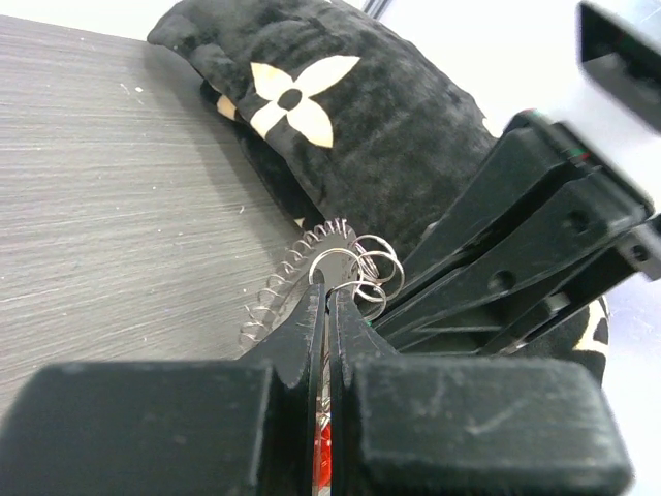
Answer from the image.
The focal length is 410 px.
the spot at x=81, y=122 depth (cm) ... 44.5
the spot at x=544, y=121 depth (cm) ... 15.6
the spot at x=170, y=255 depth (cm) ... 41.3
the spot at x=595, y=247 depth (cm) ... 13.5
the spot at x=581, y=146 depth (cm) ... 15.1
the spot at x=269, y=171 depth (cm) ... 50.4
